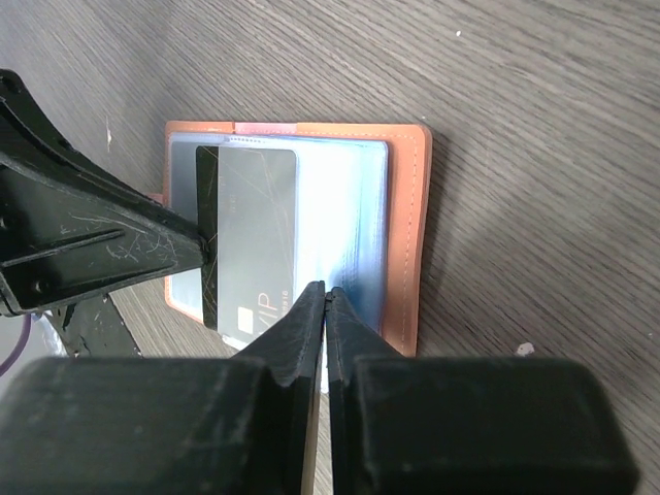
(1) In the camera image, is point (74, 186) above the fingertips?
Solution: Yes.
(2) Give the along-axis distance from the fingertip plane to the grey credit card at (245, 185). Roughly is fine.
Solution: Roughly 0.04 m ahead of the tips.
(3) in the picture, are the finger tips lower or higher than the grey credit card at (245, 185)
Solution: In the picture, the finger tips appear lower than the grey credit card at (245, 185).
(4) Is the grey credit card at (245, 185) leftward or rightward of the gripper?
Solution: Left, that's it.
